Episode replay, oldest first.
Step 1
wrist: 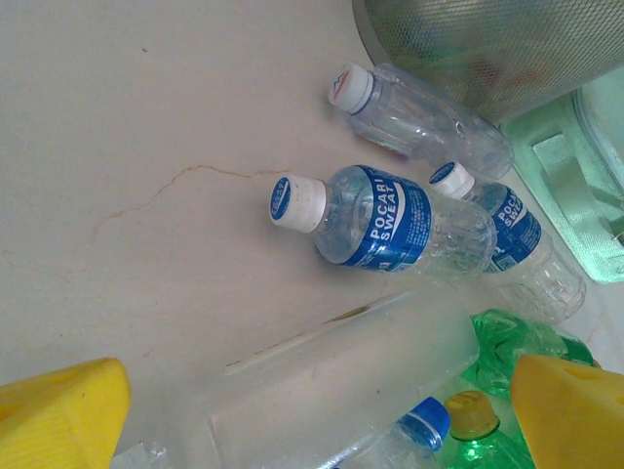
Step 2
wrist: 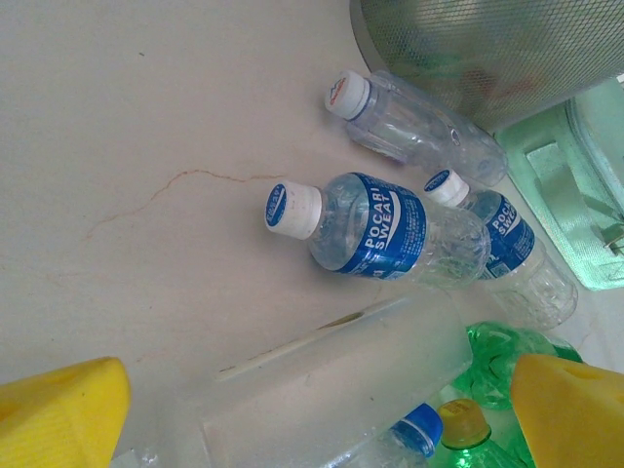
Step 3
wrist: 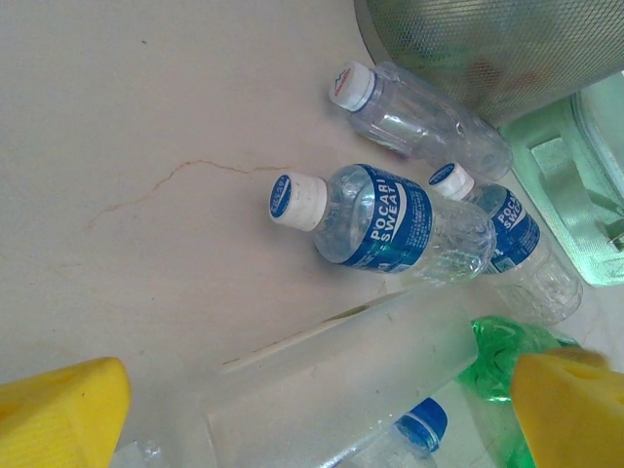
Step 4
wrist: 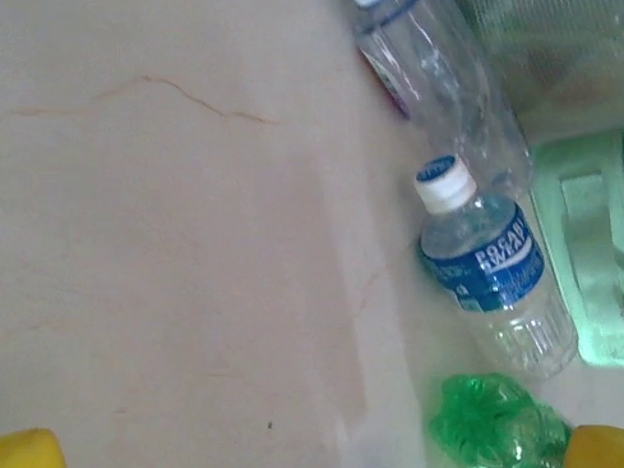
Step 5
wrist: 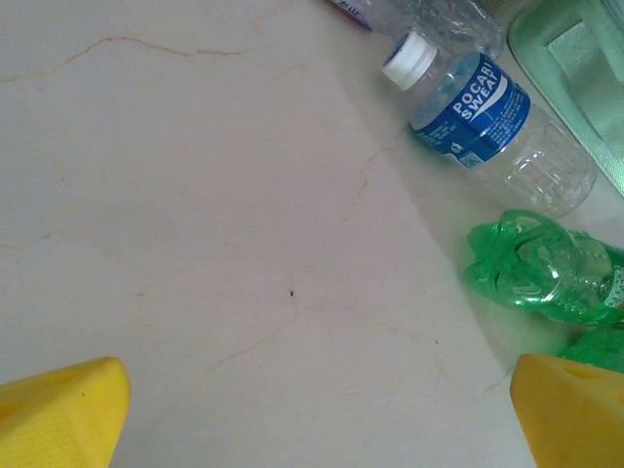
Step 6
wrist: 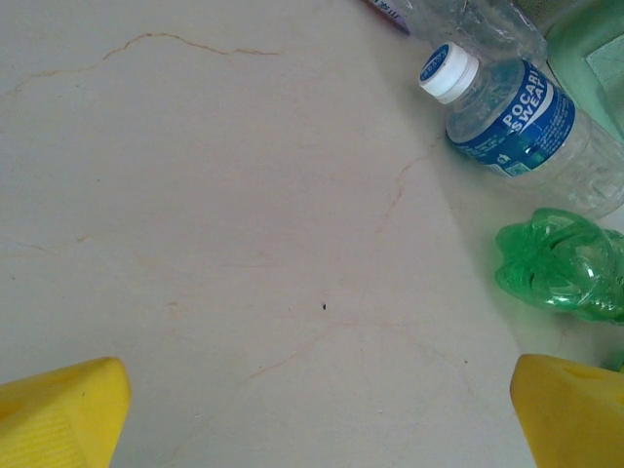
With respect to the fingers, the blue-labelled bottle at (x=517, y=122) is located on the right.
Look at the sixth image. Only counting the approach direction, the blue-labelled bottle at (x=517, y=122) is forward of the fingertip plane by 16 cm.
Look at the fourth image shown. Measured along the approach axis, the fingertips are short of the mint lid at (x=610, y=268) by 32 cm.
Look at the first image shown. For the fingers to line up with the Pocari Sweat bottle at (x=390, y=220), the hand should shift 4 cm to the right.
